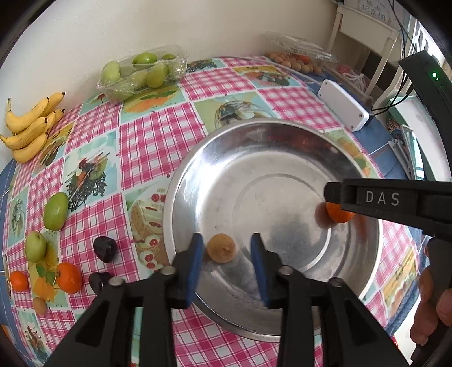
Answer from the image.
Query: need width of the small brown round fruit at (222, 249)
I need it in inches. Return JSON.
Result: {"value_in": 0.9}
Query: How do the small brown round fruit at (222, 249) and the bowl at (259, 175) compare, which is closer to the camera? Return JSON.
Result: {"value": "small brown round fruit"}
